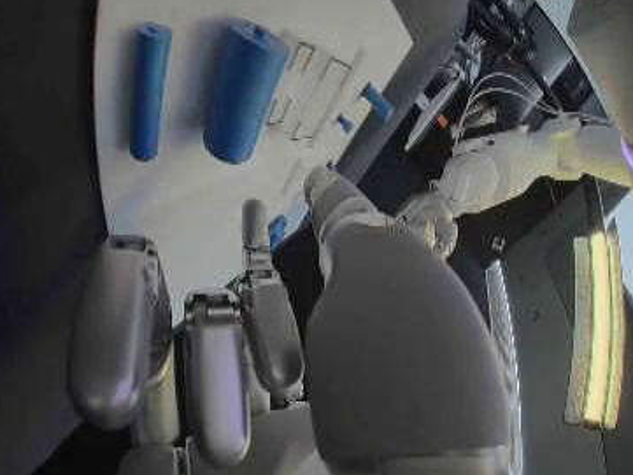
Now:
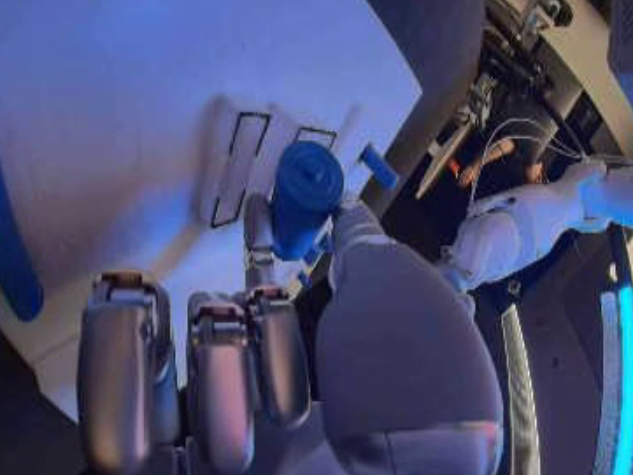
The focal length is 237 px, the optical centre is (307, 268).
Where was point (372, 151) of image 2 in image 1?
[372, 89]
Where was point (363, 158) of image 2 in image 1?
[364, 94]
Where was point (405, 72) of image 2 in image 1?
[400, 27]
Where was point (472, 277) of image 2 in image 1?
[455, 204]
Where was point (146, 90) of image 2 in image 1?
[249, 17]
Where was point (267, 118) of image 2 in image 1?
[312, 48]
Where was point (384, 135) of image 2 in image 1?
[382, 76]
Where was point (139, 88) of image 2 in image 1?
[246, 14]
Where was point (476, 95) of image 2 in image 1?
[465, 52]
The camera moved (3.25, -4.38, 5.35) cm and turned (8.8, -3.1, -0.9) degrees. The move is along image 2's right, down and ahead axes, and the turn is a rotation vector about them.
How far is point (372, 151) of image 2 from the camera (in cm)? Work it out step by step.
Match in image 1: (372, 89)
Lens distortion: too large to triangulate
Depth by eye: about 22.2 cm
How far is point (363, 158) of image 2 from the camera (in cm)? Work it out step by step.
Match in image 1: (364, 94)
Lens distortion: too large to triangulate
Depth by eye: about 22.7 cm
